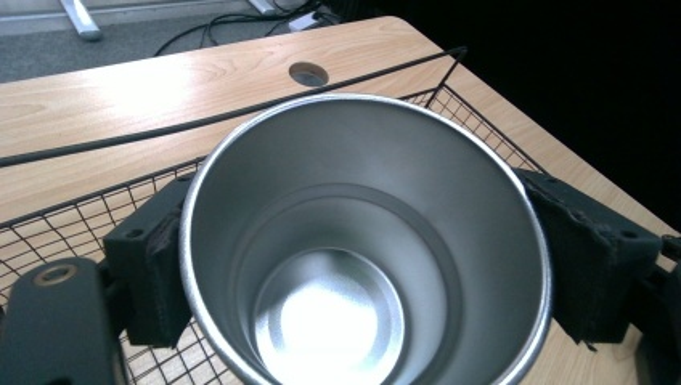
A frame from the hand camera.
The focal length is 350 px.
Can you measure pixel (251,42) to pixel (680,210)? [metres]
0.793 m
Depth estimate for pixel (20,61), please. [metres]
1.117 m
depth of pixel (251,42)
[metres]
0.433 m
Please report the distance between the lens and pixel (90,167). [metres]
0.277 m
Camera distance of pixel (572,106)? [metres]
0.717 m
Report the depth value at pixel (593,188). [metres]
0.426 m
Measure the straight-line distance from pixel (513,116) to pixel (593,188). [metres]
0.136 m
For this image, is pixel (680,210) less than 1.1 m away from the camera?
yes
